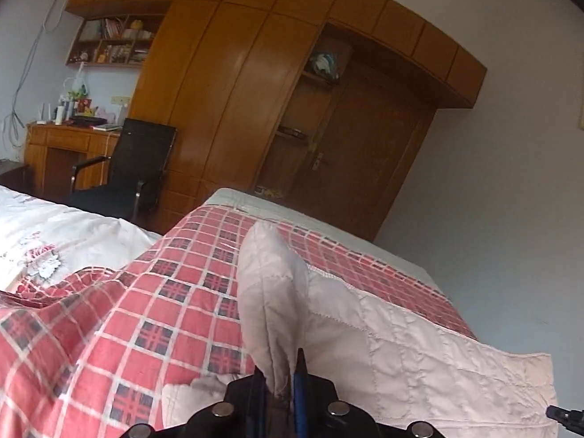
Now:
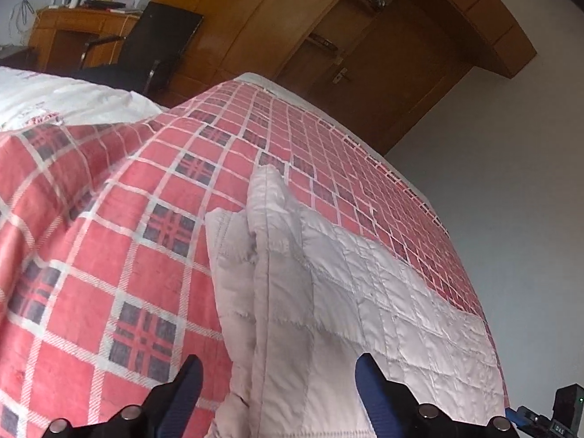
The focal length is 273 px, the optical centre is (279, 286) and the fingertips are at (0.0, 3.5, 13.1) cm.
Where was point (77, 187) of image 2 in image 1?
[55, 368]
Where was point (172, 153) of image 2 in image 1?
[132, 324]
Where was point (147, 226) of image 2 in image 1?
[113, 405]
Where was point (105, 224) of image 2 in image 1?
[79, 405]
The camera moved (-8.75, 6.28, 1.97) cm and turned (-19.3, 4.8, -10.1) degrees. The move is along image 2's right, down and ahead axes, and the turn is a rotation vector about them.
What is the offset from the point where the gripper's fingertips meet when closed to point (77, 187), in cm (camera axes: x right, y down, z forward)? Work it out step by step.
Match in image 1: (55, 368)
Lens distortion: too large to triangulate
Depth ≈ 18.4 cm
Right of the camera ≈ -18.2 cm
Down from the camera ≈ -8.9 cm
Offset = (right, down, depth) − fingertips = (-18.2, -8.9, 18.4) − (0.0, 3.5, 13.1) = (-18.2, -12.4, 5.3) cm
Between the fingers? no
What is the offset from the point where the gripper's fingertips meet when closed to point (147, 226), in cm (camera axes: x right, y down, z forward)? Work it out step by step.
Match in image 1: (113, 405)
Lens distortion: too large to triangulate
Depth ≈ 20.3 cm
Right of the camera ≈ -10.9 cm
Down from the camera ≈ -5.0 cm
Offset = (right, down, depth) − fingertips = (-10.9, -5.0, 20.3) − (0.0, 3.5, 13.1) = (-10.9, -8.5, 7.2) cm
Between the fingers? no
